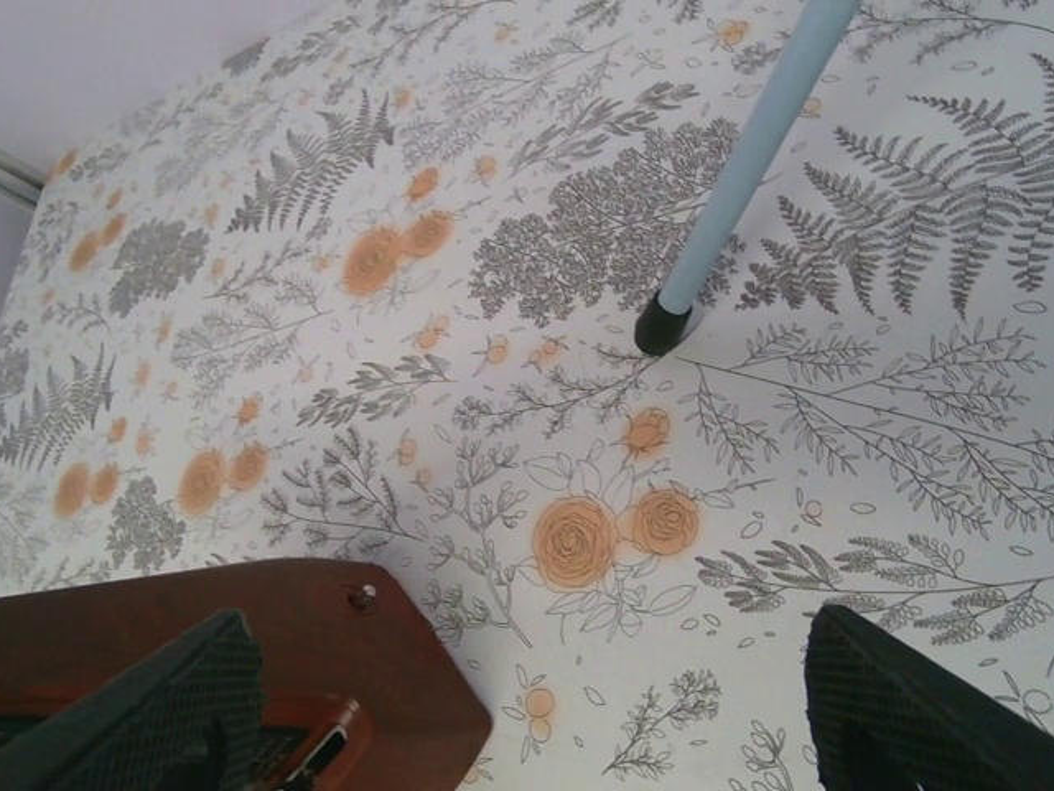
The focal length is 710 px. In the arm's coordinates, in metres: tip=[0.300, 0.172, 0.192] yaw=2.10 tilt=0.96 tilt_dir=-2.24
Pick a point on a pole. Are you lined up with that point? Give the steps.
Pole: at (692, 264)
Spot straight below the gripper: (796, 695)
Offset right in the picture ≈ -0.006 m
Offset up in the picture ≈ 0.147 m
Picture right, in the arm's axes = (cos(yaw), sin(yaw)) = (cos(2.10), sin(2.10)) = (-0.505, 0.863)
Picture up, in the arm's axes = (-sin(yaw), cos(yaw)) = (-0.863, -0.505)
Move = offset right * picture right + offset up * picture up = -0.006 * (-0.505, 0.863) + 0.147 * (-0.863, -0.505) = (-0.124, -0.079) m
New position = tip + move = (0.300, 0.172) + (-0.124, -0.079) = (0.176, 0.093) m
Length of the move = sqrt((-0.124)^2 + (-0.079)^2) = 0.147 m
Lined up (within 0.02 m)? 0.147 >= 0.02, so no
